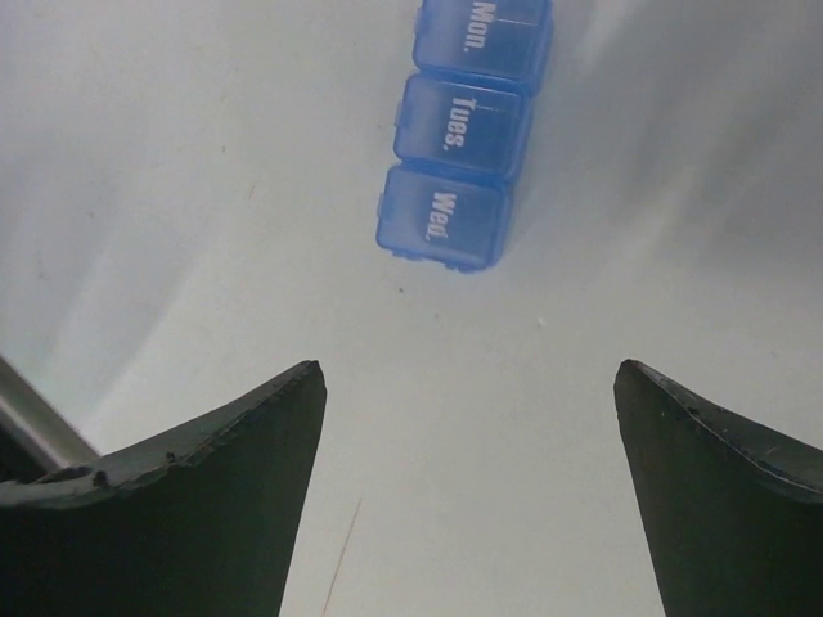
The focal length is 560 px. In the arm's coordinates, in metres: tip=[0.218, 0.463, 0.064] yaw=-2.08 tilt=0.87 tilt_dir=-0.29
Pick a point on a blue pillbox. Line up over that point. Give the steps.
Blue pillbox: at (464, 122)
Spot straight below the gripper: (503, 354)
Offset right in the image ~ -0.006 m
Offset up in the image ~ 0.072 m
Image right, in the arm's axes = (cos(yaw), sin(yaw)) = (cos(-2.08), sin(-2.08)) = (-0.487, -0.873)
Image up, in the arm's axes = (-sin(yaw), cos(yaw)) = (0.873, -0.487)
Move = offset right * image right + offset up * image up = -0.006 * (-0.487, -0.873) + 0.072 * (0.873, -0.487) = (0.066, -0.030) m
New position = tip + move = (0.218, 0.463) + (0.066, -0.030) = (0.284, 0.433) m
Length of the move = sqrt(0.066**2 + (-0.030)**2) = 0.072 m
Lined up already (within 0.02 m)? 0.072 >= 0.02, so no
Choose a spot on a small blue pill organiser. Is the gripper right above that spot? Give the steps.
Small blue pill organiser: at (441, 225)
Spot straight below the gripper: (503, 354)
Offset right in the image ~ -0.014 m
Offset up in the image ~ 0.042 m
Image right, in the arm's axes = (cos(yaw), sin(yaw)) = (cos(-2.08), sin(-2.08)) = (-0.487, -0.873)
Image up, in the arm's axes = (-sin(yaw), cos(yaw)) = (0.873, -0.487)
Move = offset right * image right + offset up * image up = -0.014 * (-0.487, -0.873) + 0.042 * (0.873, -0.487) = (0.043, -0.008) m
New position = tip + move = (0.218, 0.463) + (0.043, -0.008) = (0.261, 0.455) m
Length of the move = sqrt(0.043**2 + (-0.008)**2) = 0.044 m
Lined up (within 0.02 m)? 0.044 >= 0.02, so no
